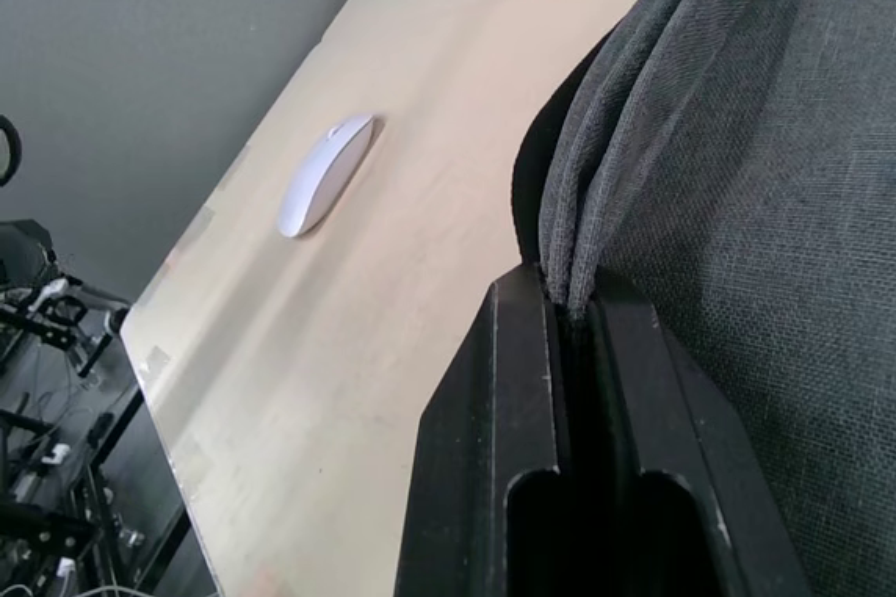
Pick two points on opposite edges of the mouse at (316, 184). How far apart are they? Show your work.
Real size ≈ 10.4 cm
Opposite edges: (284, 236), (360, 115)
Apparent size = √((360 - 284)² + (236 - 115)²) = 143 px
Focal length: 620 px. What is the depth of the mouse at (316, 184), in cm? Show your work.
Depth = focal length × real size / apparent size = 620 × 10.4 / 143 = 45.1 cm
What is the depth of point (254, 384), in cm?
35.0
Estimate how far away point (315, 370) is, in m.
0.313
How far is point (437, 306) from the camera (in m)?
0.273
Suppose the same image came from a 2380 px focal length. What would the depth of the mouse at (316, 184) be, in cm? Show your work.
Depth = focal length × real size / apparent size = 2380 × 10.4 / 143 = 173.1 cm
